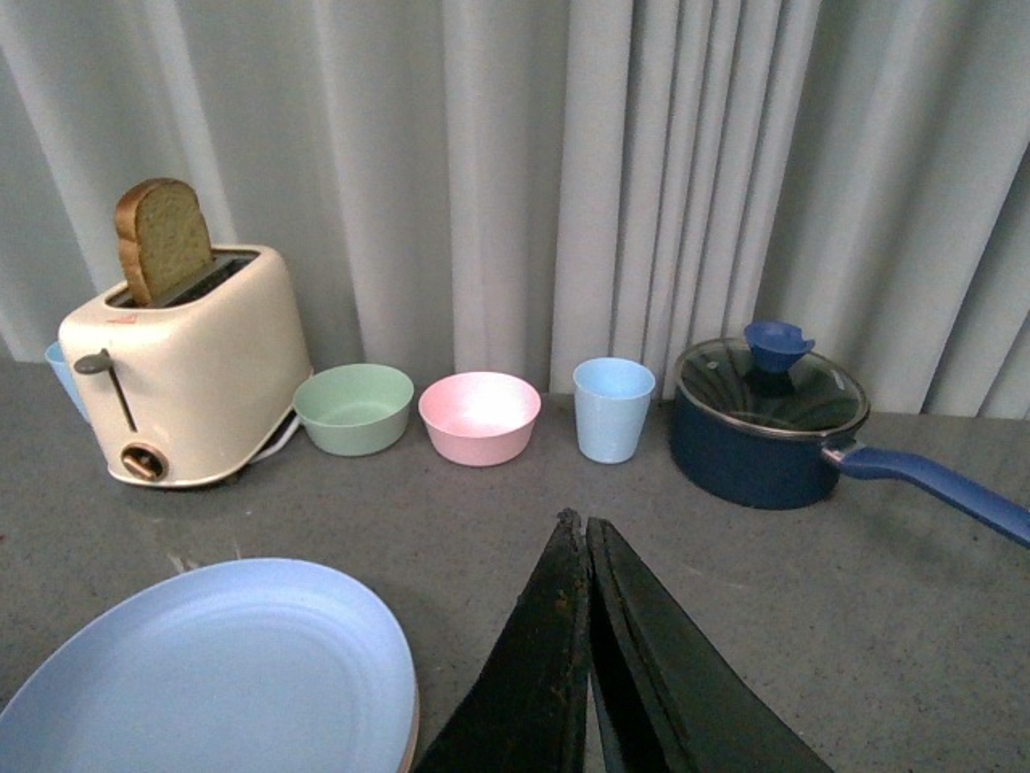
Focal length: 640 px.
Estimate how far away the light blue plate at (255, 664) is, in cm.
36.8
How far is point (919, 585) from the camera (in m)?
0.489
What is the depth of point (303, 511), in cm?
55.5
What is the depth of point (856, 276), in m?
0.634
